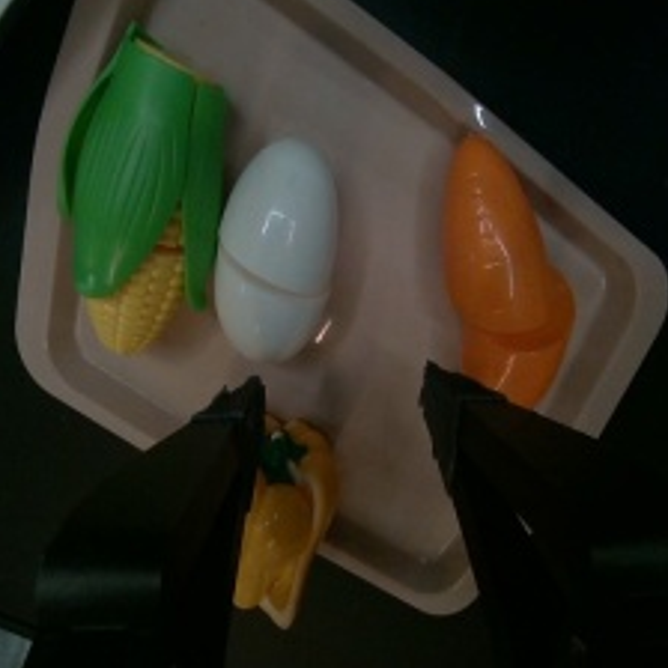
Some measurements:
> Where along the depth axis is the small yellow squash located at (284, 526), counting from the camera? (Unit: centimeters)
Approx. 16.1 cm
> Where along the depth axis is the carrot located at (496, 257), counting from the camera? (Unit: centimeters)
Approx. 15.4 cm
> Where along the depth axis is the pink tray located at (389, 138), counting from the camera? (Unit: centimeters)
Approx. 16.6 cm
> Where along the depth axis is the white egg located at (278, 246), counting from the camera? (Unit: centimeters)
Approx. 14.5 cm
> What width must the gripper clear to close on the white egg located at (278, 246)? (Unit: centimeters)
Approx. 3.8 cm
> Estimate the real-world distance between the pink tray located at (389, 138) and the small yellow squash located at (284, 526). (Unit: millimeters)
Approx. 108 mm
